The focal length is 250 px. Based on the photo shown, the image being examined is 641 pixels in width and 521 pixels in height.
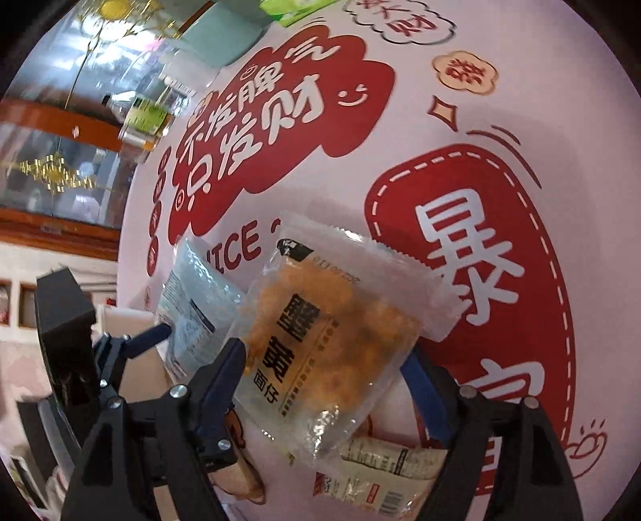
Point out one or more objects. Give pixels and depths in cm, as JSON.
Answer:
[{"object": "small striped pack", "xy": [393, 477], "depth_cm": 9.5}]

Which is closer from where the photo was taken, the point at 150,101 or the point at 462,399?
the point at 462,399

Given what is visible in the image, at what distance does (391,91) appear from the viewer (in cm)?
13.5

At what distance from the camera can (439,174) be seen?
117 millimetres

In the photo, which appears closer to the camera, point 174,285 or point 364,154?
point 364,154

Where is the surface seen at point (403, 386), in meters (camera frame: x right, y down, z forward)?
(0.043, 0.059, 0.116)

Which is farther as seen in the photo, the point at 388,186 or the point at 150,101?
the point at 150,101

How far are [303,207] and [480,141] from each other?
12.3cm

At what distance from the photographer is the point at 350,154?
0.485ft

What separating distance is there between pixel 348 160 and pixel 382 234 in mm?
57

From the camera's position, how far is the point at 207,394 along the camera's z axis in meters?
0.071

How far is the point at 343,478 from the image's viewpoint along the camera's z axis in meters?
0.108

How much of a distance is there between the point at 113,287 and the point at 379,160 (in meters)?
1.634

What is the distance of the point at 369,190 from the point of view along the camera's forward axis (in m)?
0.138

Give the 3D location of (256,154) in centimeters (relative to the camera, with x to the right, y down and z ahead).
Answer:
(-6.0, -11.2, 20.0)

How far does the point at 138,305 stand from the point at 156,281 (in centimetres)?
10.5

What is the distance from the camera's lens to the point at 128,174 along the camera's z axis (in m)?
1.110

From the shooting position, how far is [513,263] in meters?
0.093
